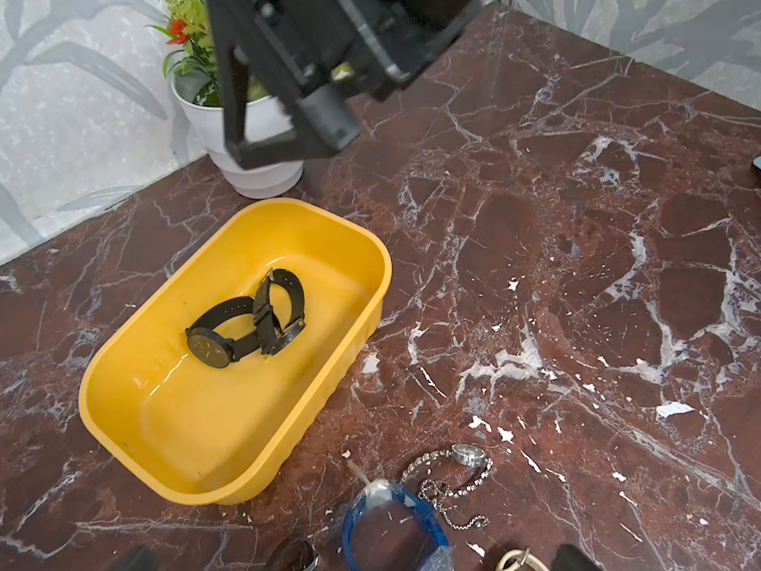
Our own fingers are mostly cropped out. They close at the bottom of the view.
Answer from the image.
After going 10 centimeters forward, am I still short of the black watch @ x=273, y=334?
yes

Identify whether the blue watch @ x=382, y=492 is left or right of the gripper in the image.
right

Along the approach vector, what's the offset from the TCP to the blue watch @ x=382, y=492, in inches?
6.0 inches

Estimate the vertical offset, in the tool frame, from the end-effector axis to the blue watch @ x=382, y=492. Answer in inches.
down 5.4 inches

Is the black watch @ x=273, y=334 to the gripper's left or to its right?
left

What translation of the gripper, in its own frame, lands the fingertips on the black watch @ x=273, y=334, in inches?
left 2.7 inches / down 2.4 inches / forward 9.4 inches

